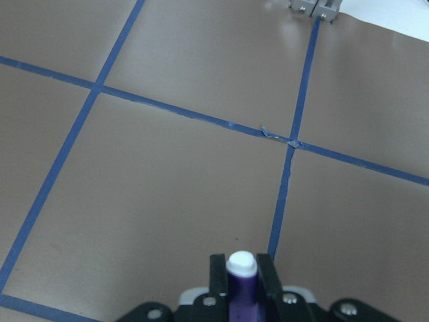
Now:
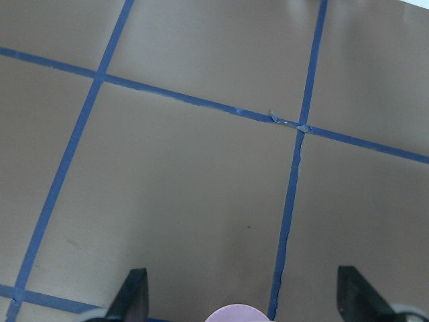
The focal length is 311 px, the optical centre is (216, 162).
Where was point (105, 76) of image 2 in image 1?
[102, 88]
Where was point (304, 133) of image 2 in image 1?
[294, 149]
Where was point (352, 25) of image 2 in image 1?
[342, 49]
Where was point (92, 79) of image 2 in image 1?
[89, 90]
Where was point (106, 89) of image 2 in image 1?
[102, 99]
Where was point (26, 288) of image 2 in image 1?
[3, 292]
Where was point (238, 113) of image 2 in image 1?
[230, 126]
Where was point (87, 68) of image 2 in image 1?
[85, 79]
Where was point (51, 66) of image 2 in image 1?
[50, 76]
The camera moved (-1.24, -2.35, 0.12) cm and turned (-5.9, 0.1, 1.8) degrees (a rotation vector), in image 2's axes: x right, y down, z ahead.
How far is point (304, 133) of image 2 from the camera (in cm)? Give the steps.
Same point in image 1: (294, 149)
Lens distortion: small
Without the rotation = (294, 149) rotated by (5.9, -0.1, -1.8) degrees = (293, 114)
Parallax in y = 114 − 133 = -19 px
Pixels from centre = 114 − 162 = -48 px
Depth = (focal length × move down − pixels from centre × move ahead) ÷ parallax = (311 × (-2.35) − (-48) × 0.12) ÷ (-19) = (-730.85 − (-5.76)) ÷ (-19) = -725.09 ÷ (-19) = 38.2 cm
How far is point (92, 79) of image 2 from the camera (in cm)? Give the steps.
Same point in image 1: (89, 90)
Lens distortion: small
Without the rotation = (89, 90) rotated by (5.9, -0.1, -1.8) degrees = (82, 59)
Parallax in y = 59 − 79 = -20 px
Pixels from centre = 59 − 162 = -103 px
Depth = (focal length × move down − pixels from centre × move ahead) ÷ parallax = (311 × (-2.35) − (-103) × 0.12) ÷ (-20) = (-730.85 − (-12.36)) ÷ (-20) = -718.49 ÷ (-20) = 35.9 cm
